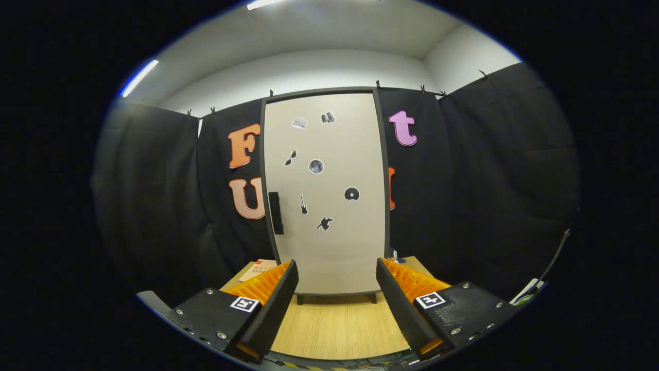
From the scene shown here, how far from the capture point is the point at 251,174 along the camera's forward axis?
1045 mm

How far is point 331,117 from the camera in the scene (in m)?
0.398

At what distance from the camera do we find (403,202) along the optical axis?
3.355 ft

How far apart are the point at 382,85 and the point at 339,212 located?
130.1cm

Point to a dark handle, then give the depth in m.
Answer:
(276, 213), 0.428 m

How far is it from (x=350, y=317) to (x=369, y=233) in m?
0.373

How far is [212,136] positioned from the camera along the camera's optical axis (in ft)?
3.400

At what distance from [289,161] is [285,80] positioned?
124.8 cm

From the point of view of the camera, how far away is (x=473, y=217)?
83.9 centimetres

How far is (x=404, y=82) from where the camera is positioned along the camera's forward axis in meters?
1.057

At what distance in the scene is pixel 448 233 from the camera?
101.2 centimetres

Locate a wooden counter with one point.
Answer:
(339,324)

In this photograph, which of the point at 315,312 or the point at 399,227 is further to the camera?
the point at 399,227

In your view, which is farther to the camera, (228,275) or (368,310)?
(228,275)

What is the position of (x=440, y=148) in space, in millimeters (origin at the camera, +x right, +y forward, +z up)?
(736, 957, 344)

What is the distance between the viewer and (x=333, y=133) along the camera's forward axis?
0.404 metres

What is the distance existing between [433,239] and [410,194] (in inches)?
17.28

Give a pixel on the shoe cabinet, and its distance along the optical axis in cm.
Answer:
(324, 196), 42.2 cm

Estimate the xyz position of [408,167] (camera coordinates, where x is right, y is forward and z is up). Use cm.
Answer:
(47.5, 100.1, 18.1)
